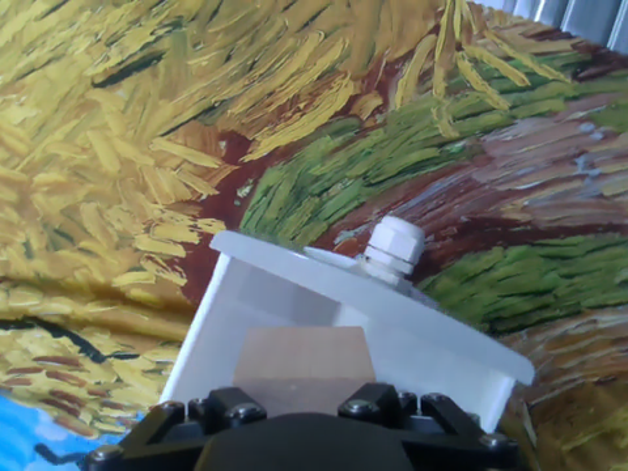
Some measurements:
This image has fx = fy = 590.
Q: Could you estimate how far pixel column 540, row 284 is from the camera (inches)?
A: ~19.0 in
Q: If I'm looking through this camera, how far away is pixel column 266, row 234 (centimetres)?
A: ~48.4 cm
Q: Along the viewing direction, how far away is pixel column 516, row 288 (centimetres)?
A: ~48.2 cm
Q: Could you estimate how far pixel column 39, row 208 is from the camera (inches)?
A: ~19.2 in
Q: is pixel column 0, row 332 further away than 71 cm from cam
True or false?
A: False
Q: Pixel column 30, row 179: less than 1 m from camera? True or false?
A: True
